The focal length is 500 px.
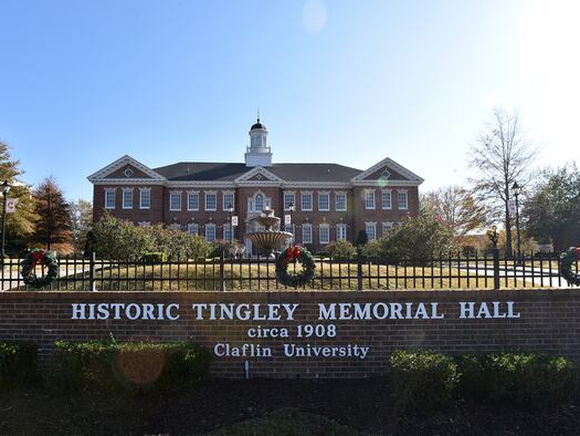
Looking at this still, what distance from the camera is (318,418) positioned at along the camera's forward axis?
5961mm

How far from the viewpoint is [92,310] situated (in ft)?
24.5

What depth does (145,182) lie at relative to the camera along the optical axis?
50579 millimetres

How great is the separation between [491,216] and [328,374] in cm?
3674

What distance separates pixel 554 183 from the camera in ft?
155

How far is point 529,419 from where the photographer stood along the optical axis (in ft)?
19.7

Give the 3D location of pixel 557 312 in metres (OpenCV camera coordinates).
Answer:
(3.92, 1.39, 7.47)

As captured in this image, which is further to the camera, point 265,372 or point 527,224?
point 527,224

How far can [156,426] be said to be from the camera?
5894 mm

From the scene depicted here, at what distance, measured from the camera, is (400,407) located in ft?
20.0

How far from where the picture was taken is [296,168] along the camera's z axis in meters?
56.9

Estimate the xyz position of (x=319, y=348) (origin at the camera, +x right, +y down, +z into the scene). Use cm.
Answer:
(44, 191, 743)

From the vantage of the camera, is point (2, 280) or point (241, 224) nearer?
point (2, 280)

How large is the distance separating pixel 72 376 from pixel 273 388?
2653 mm

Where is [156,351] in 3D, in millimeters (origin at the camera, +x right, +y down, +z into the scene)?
(-1695, 1688, 6349)

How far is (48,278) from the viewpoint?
8037mm

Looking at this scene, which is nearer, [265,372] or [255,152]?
[265,372]

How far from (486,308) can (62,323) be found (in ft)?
20.7

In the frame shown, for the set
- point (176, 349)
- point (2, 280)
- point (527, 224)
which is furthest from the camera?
point (527, 224)

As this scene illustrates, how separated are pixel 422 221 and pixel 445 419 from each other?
13966mm

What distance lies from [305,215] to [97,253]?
31.8 metres

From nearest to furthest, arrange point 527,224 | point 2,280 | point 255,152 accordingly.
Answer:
1. point 2,280
2. point 527,224
3. point 255,152

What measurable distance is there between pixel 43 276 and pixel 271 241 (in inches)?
374
